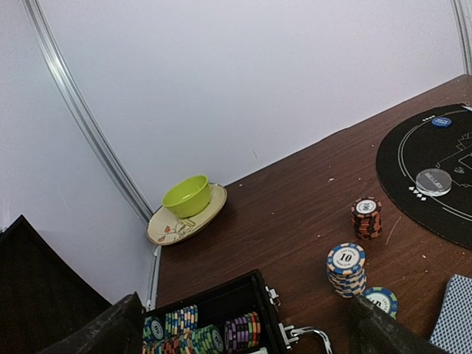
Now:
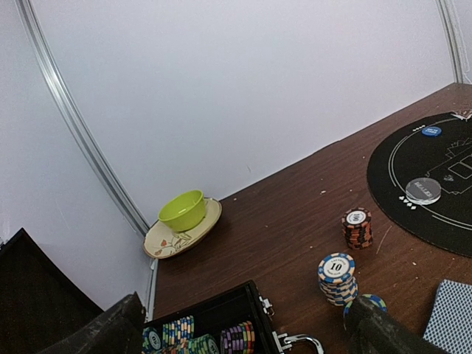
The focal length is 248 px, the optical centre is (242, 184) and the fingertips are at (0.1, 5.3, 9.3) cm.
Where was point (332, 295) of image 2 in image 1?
[341, 286]
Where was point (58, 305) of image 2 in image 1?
[59, 294]
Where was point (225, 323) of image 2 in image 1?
[230, 313]
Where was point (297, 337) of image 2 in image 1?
[304, 329]
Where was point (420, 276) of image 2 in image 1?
[430, 269]
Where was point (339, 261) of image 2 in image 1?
[349, 251]
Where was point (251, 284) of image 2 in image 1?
[257, 273]
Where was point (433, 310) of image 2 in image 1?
[443, 306]
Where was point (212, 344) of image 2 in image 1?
[216, 335]
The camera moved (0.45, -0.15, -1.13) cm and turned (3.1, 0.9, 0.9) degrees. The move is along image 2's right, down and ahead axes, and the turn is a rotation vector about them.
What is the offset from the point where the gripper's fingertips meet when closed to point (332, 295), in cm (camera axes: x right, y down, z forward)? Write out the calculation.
In image 1: (341, 286)
Lens distortion: too large to triangulate
Estimated depth ≈ 24.0 cm
Right of the camera ≈ 9.8 cm
Down from the camera ≈ 12.1 cm
Offset = (right, down, depth) − fingertips = (9.8, 12.1, 24.0) − (0.1, 5.3, 9.3) = (9.7, 6.8, 14.7) cm
Between the fingers? no
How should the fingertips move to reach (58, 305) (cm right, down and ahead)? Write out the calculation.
In image 1: (59, 294)
Lens distortion: too large to triangulate
Estimated depth ≈ 21.5 cm
Right of the camera ≈ -21.9 cm
Down from the camera ≈ 14.4 cm
Offset = (right, down, depth) − fingertips = (-21.9, 14.4, 21.5) − (0.1, 5.3, 9.3) = (-22.0, 9.1, 12.2) cm
Between the fingers? no
